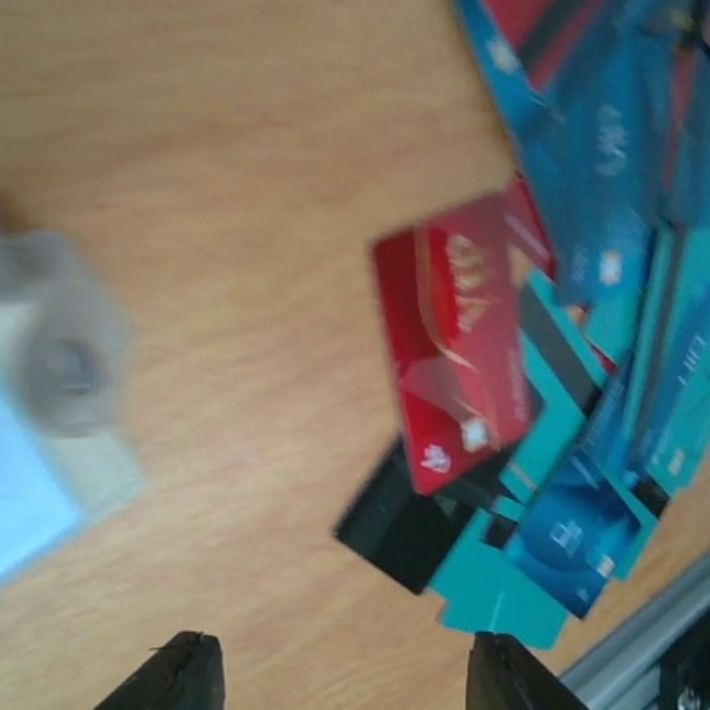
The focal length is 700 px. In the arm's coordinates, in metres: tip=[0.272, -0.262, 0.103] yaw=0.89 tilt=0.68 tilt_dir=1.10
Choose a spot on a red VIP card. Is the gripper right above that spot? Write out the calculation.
Red VIP card: at (446, 289)
Where the gripper would land: (113, 474)
Gap right in the picture ≈ 0.107 m
Gap up in the picture ≈ 0.034 m
Picture right, in the arm's axes = (cos(yaw), sin(yaw)) = (cos(0.89), sin(0.89)) = (0.629, 0.777)
Picture up, in the arm's axes = (-sin(yaw), cos(yaw)) = (-0.777, 0.629)
Move = gap right × picture right + gap up × picture up = 0.107 × (0.629, 0.777) + 0.034 × (-0.777, 0.629) = (0.041, 0.105) m
New position = tip + move = (0.272, -0.262) + (0.041, 0.105) = (0.313, -0.157) m
Distance to move = √(0.041² + 0.105²) = 0.113 m
Lined up (within 0.02 m)? 0.113 ≥ 0.02, so no
